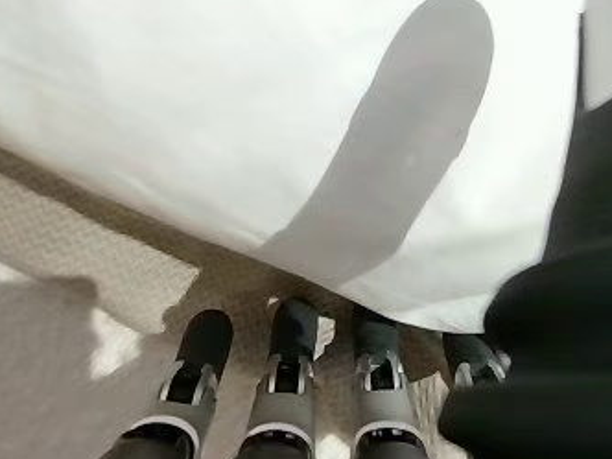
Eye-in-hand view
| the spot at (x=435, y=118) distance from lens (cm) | 11 |
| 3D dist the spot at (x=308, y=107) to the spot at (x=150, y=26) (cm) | 3 |
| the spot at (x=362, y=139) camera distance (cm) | 11 |
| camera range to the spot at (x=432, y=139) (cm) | 11 |
